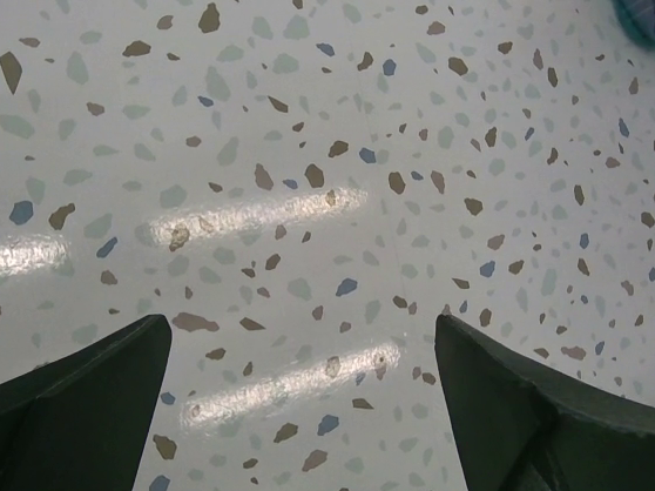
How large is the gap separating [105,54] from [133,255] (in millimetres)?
138

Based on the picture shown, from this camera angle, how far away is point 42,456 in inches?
3.16

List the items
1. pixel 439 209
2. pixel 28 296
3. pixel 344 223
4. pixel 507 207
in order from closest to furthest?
1. pixel 28 296
2. pixel 344 223
3. pixel 439 209
4. pixel 507 207

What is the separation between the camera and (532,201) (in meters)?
0.43

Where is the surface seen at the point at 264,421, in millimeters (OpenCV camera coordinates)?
(-44, 124, 321)

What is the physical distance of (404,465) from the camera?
0.35 m

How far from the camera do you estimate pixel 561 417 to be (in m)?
0.07

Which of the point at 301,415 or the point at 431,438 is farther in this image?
the point at 431,438

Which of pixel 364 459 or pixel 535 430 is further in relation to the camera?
pixel 364 459

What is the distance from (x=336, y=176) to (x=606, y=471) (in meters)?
0.31

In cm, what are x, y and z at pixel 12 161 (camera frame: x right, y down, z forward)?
(-19.7, -5.2, 28.3)

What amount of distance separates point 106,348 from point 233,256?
8.57 inches

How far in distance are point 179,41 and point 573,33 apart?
392mm

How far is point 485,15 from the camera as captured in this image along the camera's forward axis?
42.8 centimetres

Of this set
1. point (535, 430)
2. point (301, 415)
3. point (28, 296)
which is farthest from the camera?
point (301, 415)

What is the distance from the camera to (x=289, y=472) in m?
0.32

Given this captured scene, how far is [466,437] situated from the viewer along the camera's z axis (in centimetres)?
11.7

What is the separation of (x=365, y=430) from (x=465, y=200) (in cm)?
20.9

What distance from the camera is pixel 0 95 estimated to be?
0.28m

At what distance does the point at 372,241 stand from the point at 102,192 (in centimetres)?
19.8

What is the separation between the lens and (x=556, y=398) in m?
0.08

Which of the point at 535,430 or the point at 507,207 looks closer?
the point at 535,430

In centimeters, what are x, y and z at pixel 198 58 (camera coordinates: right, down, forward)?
(-9.3, -13.6, 33.0)
